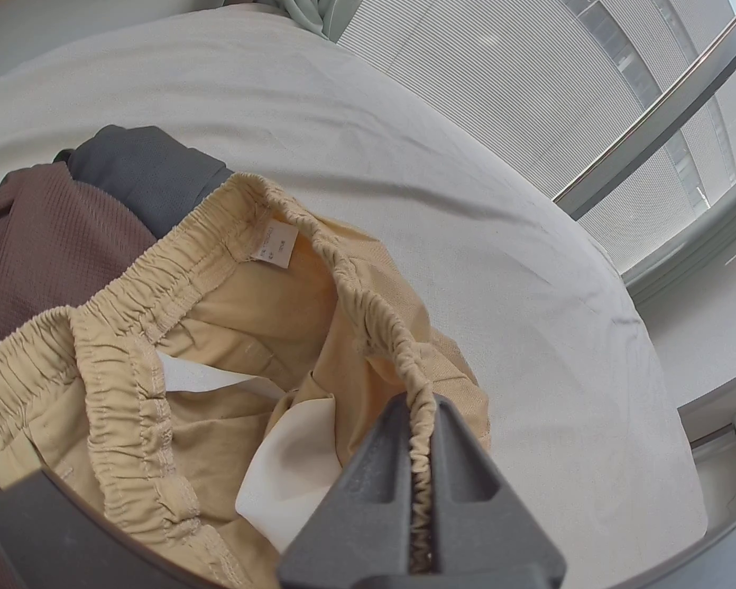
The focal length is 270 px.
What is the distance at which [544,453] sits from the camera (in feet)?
0.822

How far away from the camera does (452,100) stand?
880mm

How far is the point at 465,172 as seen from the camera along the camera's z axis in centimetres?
55.8

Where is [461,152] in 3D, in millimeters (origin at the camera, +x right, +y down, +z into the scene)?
(245, -382, 646)

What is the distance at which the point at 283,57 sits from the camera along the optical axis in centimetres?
42.9

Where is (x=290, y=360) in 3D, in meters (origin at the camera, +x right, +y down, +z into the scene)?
(-0.046, 0.039, 0.162)

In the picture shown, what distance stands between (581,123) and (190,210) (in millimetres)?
1413

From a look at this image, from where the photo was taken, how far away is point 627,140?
0.784 m

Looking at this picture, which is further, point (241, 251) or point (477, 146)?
point (477, 146)

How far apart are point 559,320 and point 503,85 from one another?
96.0 cm

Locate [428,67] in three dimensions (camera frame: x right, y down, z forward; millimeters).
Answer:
(200, -842, 795)

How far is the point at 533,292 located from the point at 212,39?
74.7 centimetres

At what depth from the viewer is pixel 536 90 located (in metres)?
0.772

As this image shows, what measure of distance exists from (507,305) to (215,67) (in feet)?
1.836

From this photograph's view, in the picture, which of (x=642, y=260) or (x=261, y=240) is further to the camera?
(x=642, y=260)

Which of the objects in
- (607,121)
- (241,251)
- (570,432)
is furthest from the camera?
(607,121)

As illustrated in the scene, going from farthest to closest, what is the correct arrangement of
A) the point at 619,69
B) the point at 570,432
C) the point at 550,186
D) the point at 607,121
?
the point at 550,186
the point at 607,121
the point at 619,69
the point at 570,432

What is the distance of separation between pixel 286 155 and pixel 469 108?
38.48 inches

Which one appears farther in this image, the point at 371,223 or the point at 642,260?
the point at 642,260

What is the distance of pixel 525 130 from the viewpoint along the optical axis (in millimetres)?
917

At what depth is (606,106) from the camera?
2.388ft

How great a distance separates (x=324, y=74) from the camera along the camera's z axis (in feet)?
1.559
